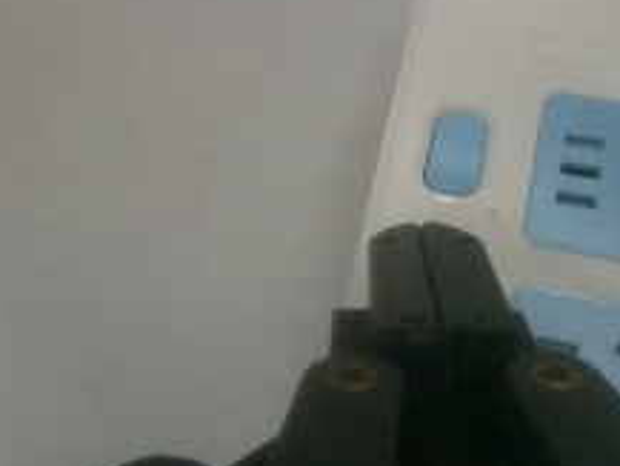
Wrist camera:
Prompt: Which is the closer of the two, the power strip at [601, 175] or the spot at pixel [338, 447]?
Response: The spot at pixel [338, 447].

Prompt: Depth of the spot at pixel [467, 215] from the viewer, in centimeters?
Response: 12.3 centimeters.

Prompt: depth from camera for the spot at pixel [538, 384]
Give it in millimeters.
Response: 68 millimeters.

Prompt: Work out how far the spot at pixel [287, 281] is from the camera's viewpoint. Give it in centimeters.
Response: 15.5 centimeters.

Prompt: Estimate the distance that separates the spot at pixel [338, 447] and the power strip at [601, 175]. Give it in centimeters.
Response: 8.7 centimeters.

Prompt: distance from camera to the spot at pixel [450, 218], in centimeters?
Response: 12.3 centimeters.

